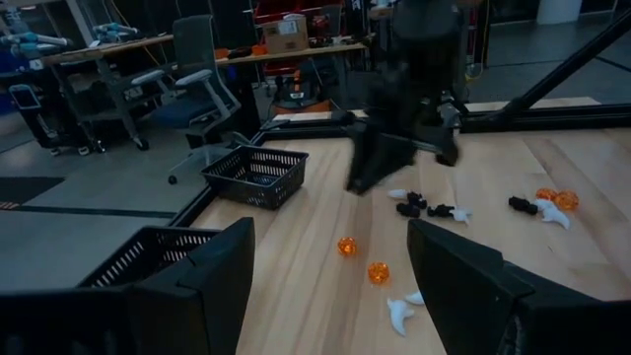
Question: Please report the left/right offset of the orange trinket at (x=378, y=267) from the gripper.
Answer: right 56 mm

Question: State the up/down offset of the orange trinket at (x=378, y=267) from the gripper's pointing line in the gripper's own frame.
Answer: down 155 mm

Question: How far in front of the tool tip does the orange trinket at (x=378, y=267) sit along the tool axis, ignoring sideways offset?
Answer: 201 mm

